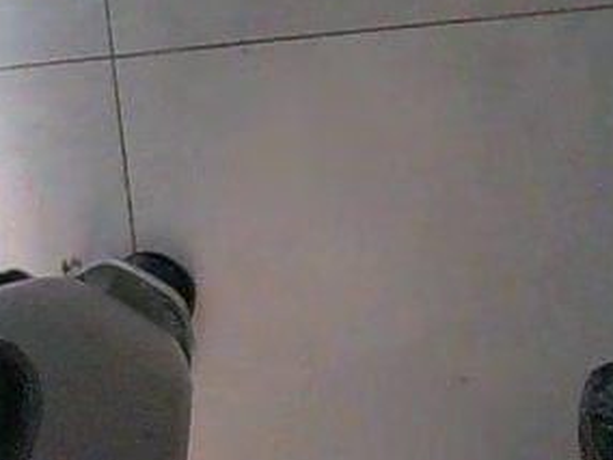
So how far is the spot at <385, 113> from the tiled floor @ <456, 171>?
(A) 63 millimetres
(B) 102 millimetres

A

What's the distance to the spot at <29, 178> from the camera position?
(A) 1190 millimetres
(B) 581 millimetres
(C) 406 millimetres
(D) 831 millimetres

B

Depth estimate for the tiled floor @ <456, 171>, please.
(A) 611 millimetres
(B) 370 millimetres

A

What distance is the spot at <385, 113> from the camera at?
(A) 893 millimetres
(B) 604 millimetres

B

From where this photo was taken, how far away is the spot at <208, 98>?
(A) 400 millimetres
(B) 592 millimetres

B

Estimate depth: the spot at <130, 48>.
(A) 299 millimetres
(B) 586 millimetres

B

What depth would a depth sensor at the camera report for the spot at <519, 242>?
(A) 1116 millimetres
(B) 618 millimetres

B

